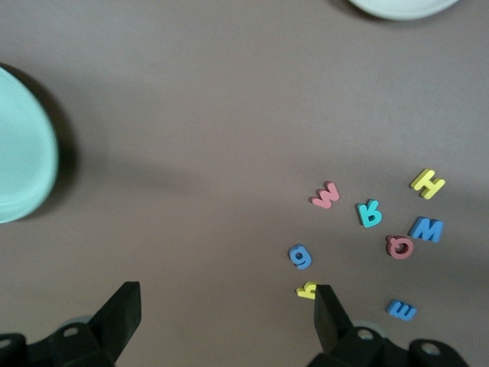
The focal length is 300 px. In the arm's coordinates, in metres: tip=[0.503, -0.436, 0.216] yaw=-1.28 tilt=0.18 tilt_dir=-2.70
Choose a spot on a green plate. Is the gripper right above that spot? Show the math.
Green plate: at (27, 138)
Where the gripper would land: (233, 188)
Gap right in the picture: about -0.246 m
Gap up in the picture: about 0.072 m
Picture right, in the arm's axes = (cos(yaw), sin(yaw)) = (cos(-1.28), sin(-1.28)) = (0.287, -0.958)
Picture up, in the arm's axes = (-sin(yaw), cos(yaw)) = (0.958, 0.287)
Move = gap right * picture right + gap up * picture up = -0.246 * (0.287, -0.958) + 0.072 * (0.958, 0.287) = (-0.002, 0.256) m
New position = tip + move = (0.503, -0.436) + (-0.002, 0.256) = (0.501, -0.180) m
Length of the move = sqrt((-0.002)^2 + 0.256^2) = 0.256 m
Lined up (within 0.02 m)? 0.256 >= 0.02, so no
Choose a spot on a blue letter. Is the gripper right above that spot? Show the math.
Blue letter: at (425, 228)
Where the gripper would land: (233, 188)
Gap right in the picture: about 0.261 m
Gap up in the picture: about -0.066 m
Picture right, in the arm's axes = (cos(yaw), sin(yaw)) = (cos(-1.28), sin(-1.28)) = (0.287, -0.958)
Picture up, in the arm's axes = (-sin(yaw), cos(yaw)) = (0.958, 0.287)
Move = gap right * picture right + gap up * picture up = 0.261 * (0.287, -0.958) + (-0.066) * (0.958, 0.287) = (0.012, -0.269) m
New position = tip + move = (0.503, -0.436) + (0.012, -0.269) = (0.515, -0.705) m
Length of the move = sqrt(0.012^2 + (-0.269)^2) = 0.269 m
Lined up (within 0.02 m)? 0.269 >= 0.02, so no
